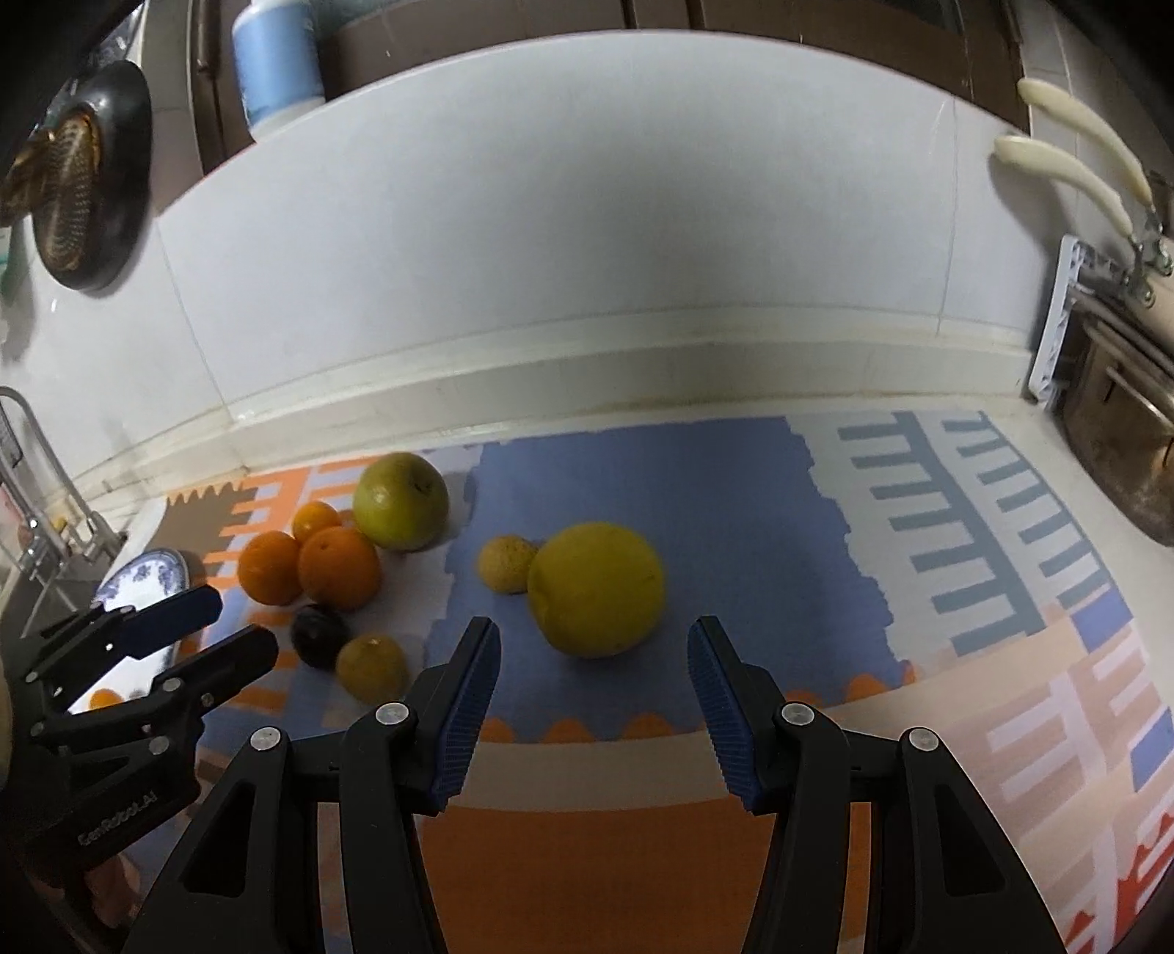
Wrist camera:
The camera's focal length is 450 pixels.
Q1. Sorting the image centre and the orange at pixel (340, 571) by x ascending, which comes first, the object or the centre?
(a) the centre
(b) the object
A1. (b) the object

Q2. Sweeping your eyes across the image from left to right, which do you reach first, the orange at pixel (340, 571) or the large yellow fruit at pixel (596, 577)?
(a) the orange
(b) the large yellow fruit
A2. (a) the orange

